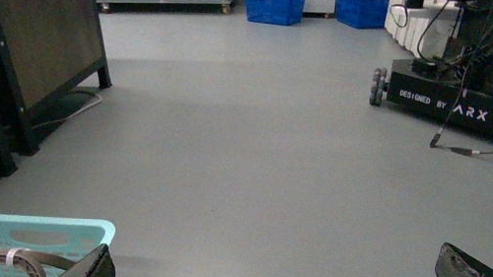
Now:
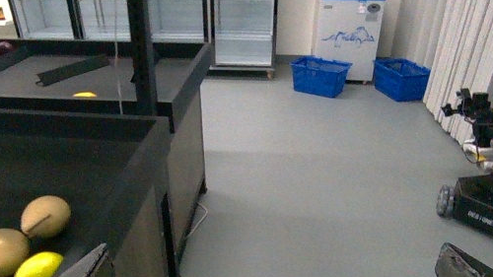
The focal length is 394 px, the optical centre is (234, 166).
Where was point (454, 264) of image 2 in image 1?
on the gripper
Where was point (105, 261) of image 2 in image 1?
on the gripper
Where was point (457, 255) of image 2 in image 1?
on the gripper
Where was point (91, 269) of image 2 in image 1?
on the gripper
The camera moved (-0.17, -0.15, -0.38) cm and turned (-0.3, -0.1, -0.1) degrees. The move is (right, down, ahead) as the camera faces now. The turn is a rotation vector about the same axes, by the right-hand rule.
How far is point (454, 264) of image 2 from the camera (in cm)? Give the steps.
In image 1: it moves with the camera, so can't triangulate
Depth ≈ 9.3 cm
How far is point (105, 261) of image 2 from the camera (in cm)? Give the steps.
In image 1: it moves with the camera, so can't triangulate
Depth ≈ 9.4 cm
